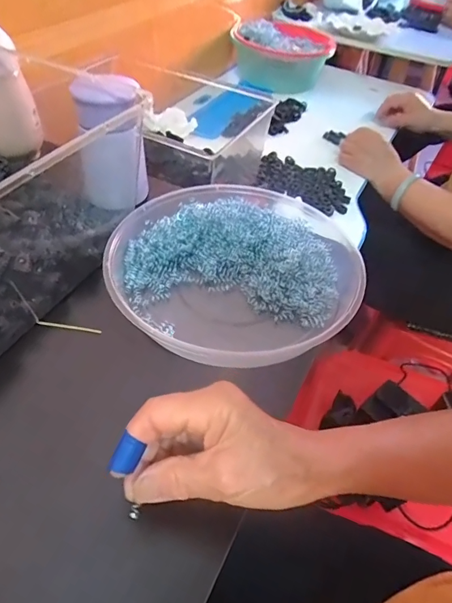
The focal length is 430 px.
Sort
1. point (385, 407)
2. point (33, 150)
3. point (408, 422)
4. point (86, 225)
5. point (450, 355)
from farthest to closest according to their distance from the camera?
point (450, 355) → point (385, 407) → point (33, 150) → point (86, 225) → point (408, 422)

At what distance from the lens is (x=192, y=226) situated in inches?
17.75

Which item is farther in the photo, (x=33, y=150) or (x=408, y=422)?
(x=33, y=150)

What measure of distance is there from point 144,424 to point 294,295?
0.21 metres

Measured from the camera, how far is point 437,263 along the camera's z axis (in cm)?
69.8

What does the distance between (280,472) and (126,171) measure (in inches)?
13.67

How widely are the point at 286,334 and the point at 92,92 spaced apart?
0.29 m

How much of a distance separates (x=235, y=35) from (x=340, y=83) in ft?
0.91

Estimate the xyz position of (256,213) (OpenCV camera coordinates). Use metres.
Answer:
(0.032, -0.094, 0.465)

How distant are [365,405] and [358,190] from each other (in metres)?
0.35

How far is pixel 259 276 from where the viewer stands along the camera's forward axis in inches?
16.58

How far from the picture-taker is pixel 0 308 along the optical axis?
1.139ft

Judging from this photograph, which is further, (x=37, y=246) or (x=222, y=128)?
(x=222, y=128)

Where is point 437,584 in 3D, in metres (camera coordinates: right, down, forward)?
(0.174, 0.233, 0.357)

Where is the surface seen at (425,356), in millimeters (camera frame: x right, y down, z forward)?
(399, 109, 867)

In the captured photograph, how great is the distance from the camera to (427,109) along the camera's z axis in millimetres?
871

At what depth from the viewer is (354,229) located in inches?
27.58

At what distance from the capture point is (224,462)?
235 mm

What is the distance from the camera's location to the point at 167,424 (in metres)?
0.25

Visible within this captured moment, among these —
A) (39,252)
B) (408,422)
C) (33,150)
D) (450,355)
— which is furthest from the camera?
(450,355)

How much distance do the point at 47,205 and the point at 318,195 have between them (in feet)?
1.43

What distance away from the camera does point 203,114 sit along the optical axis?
85.2cm

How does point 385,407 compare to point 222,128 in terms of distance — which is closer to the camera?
point 385,407
